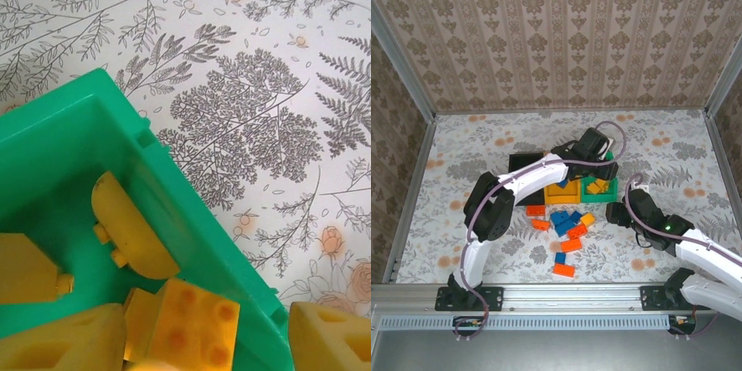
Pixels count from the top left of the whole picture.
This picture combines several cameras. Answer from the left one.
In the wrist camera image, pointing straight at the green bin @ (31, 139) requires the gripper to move up.
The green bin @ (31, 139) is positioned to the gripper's left.
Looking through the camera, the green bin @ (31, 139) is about 123 millimetres away.
